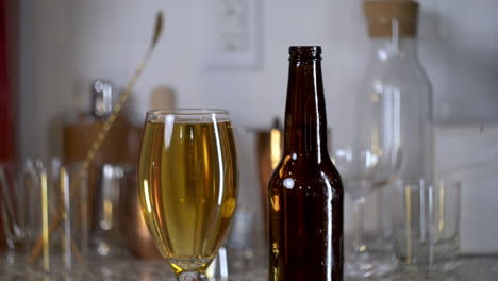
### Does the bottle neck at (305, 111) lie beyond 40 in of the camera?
no

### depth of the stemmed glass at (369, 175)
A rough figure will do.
108 cm.

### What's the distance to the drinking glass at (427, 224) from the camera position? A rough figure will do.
Close to 100 cm.

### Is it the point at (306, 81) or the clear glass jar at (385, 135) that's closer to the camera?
The closer one is the point at (306, 81).

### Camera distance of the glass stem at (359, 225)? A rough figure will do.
I'd say 107 cm.

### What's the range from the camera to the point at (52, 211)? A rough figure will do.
Its depth is about 111 cm.

